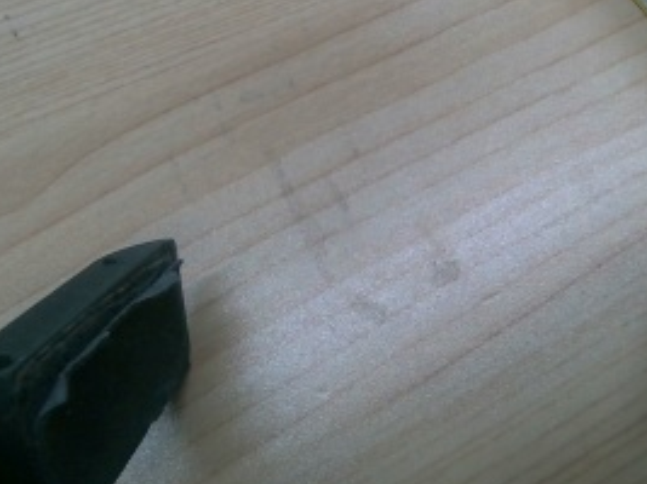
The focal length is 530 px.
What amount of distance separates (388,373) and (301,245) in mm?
30

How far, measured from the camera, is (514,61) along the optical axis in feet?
0.378

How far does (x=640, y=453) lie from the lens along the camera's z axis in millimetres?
87

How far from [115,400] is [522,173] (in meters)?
0.084

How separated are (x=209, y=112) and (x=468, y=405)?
0.082 m

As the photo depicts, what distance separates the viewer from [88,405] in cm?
6.7

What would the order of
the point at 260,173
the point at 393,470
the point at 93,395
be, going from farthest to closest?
the point at 260,173 > the point at 393,470 > the point at 93,395

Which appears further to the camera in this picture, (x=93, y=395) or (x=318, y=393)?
(x=318, y=393)

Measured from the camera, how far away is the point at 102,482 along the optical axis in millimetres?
71

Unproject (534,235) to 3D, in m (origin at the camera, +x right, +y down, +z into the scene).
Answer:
(0.043, -0.001, 0.102)

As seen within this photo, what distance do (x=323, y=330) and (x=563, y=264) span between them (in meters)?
0.049

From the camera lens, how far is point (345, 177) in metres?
0.111

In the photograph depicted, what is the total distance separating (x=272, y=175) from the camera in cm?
11.3

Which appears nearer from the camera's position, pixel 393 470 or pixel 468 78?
pixel 393 470

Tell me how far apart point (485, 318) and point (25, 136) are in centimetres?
10.6

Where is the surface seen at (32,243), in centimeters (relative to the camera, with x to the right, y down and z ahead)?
(-5.9, 0.0, 11.5)

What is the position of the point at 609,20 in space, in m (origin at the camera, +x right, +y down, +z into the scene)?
(0.068, -0.053, 0.116)

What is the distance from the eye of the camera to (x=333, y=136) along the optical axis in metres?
0.114

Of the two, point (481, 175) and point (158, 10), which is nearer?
point (481, 175)

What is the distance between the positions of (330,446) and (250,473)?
0.048 feet

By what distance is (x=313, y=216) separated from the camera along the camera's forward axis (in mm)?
109

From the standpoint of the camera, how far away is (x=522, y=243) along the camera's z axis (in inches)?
4.01

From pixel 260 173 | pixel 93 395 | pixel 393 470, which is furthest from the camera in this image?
pixel 260 173
